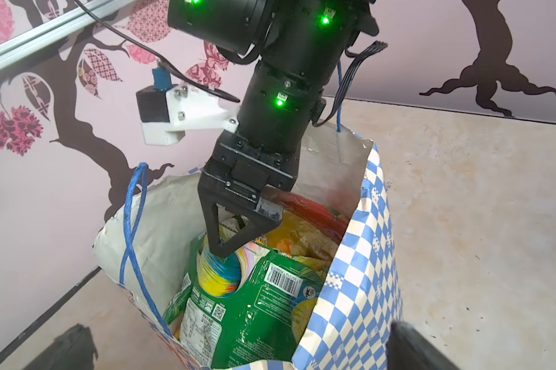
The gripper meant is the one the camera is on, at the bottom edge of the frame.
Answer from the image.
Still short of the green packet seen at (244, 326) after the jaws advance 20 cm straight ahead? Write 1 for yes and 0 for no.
0

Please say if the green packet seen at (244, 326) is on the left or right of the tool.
The green packet seen at (244, 326)? right.

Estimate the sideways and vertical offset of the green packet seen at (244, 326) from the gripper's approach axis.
Move 1.0 cm to the right and 18.3 cm down.

